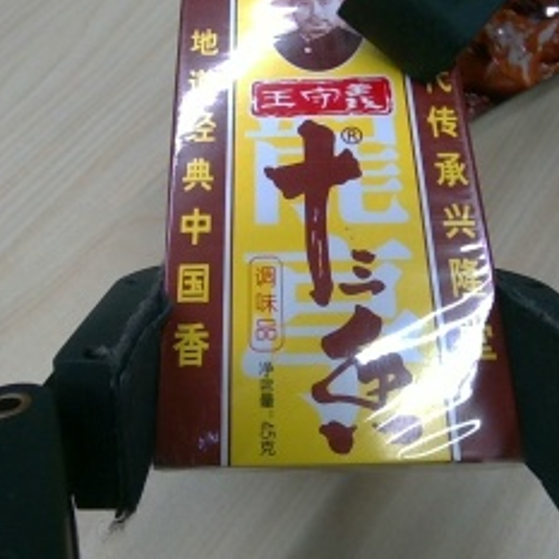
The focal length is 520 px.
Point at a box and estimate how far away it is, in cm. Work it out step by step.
Location: (334, 353)
Opposite edges: (169, 225), (483, 225)
Size in the image = 483 - 169 = 314 px
Physical size: about 5.2 cm
Distance from the camera = focal length * physical size / size in the image = 520 * 5.2 / 314 = 8.6 cm
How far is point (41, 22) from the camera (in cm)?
26.7
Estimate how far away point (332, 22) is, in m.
0.098
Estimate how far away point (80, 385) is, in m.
0.064
